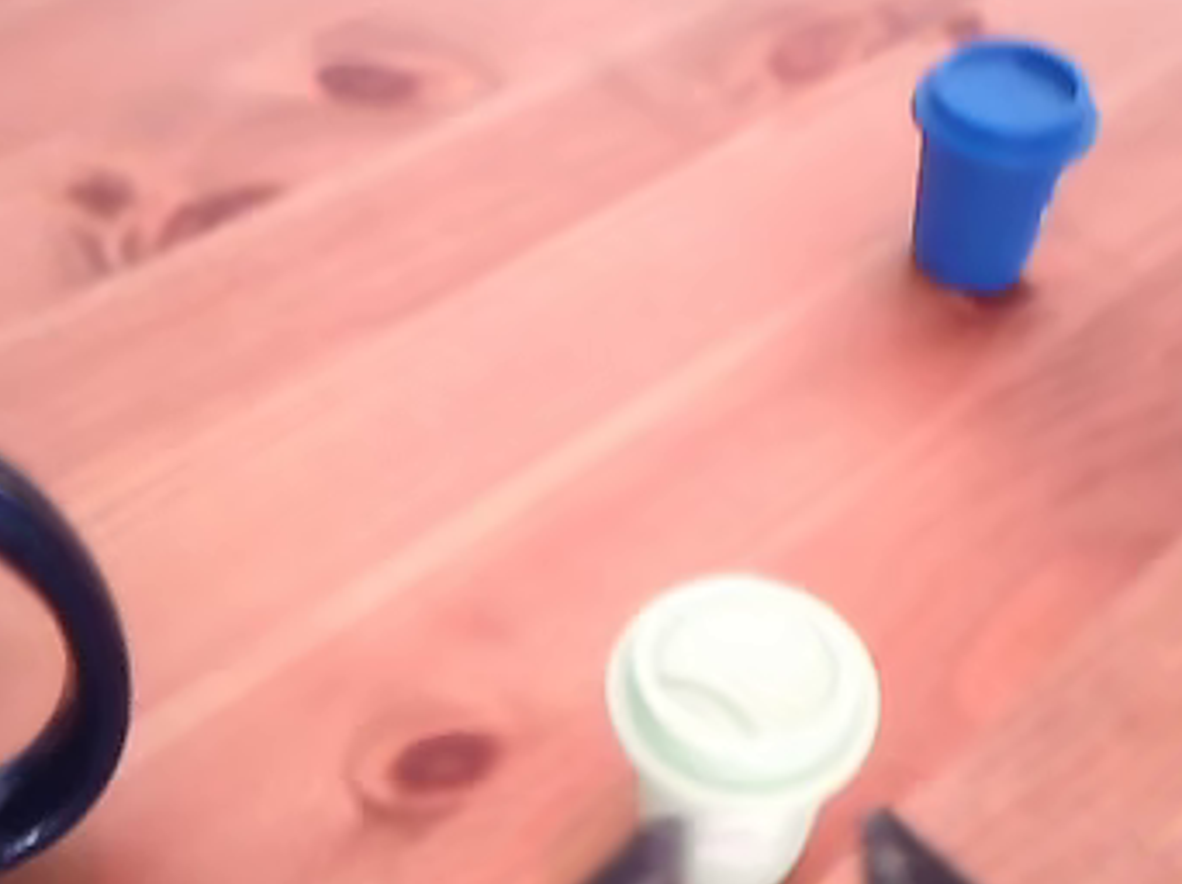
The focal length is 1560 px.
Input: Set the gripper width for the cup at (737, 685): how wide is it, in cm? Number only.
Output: 3.4
